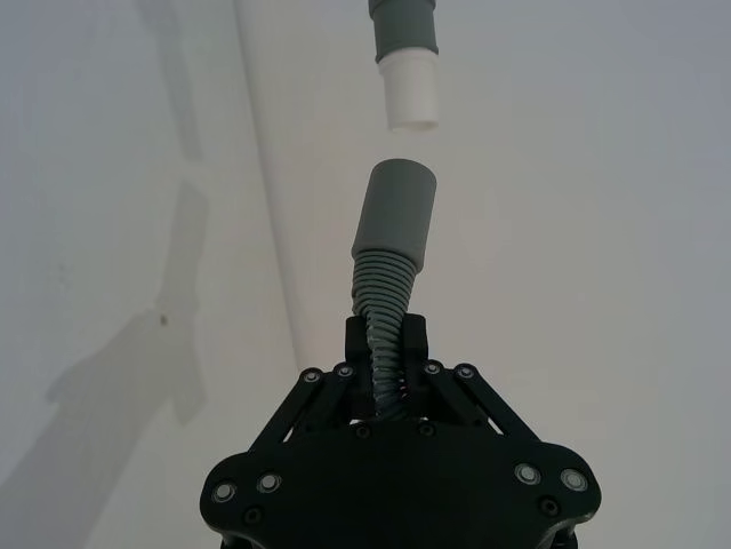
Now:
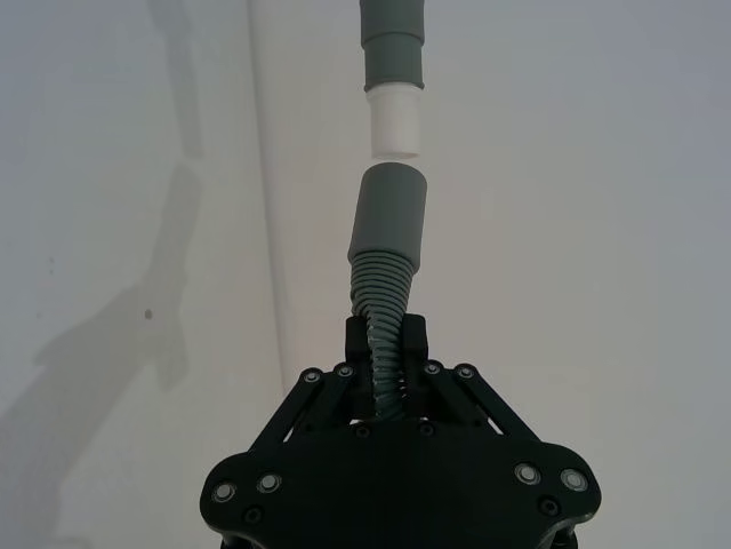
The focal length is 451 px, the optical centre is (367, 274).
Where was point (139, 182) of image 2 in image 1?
[144, 195]
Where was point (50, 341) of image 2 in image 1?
[66, 368]
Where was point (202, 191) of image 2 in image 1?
[208, 202]
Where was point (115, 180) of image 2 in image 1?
[120, 194]
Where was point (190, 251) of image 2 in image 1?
[200, 264]
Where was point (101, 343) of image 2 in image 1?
[118, 367]
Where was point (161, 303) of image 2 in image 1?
[176, 321]
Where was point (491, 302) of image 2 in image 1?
[505, 296]
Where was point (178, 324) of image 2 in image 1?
[195, 341]
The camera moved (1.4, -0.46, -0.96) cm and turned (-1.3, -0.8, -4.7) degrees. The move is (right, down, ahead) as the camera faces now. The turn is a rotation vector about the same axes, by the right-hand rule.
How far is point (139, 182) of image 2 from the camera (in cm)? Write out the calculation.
Match in image 1: (144, 195)
Lens distortion: small
Corrected for the turn = (144, 195) rotated by (1.3, 0.8, 4.7) degrees = (158, 167)
Shift in x = 158 − 139 = 19 px
Pixels from centre = 158 − 367 = -209 px
Depth = (focal length × move right − pixels from centre × move ahead) / shift = (451 × 1.4 − (-209) × (-0.96)) / 19 = (631.4 − 200.64) / 19 = 430.76 / 19 = 22.7 cm
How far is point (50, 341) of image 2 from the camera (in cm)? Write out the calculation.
Match in image 1: (66, 368)
Lens distortion: small
Corrected for the turn = (66, 368) rotated by (1.3, 0.8, 4.7) degrees = (70, 332)
Shift in x = 70 − 50 = 20 px
Pixels from centre = 70 − 367 = -297 px
Depth = (focal length × move right − pixels from centre × move ahead) / shift = (451 × 1.4 − (-297) × (-0.96)) / 20 = (631.4 − 285.12) / 20 = 346.28 / 20 = 17.3 cm
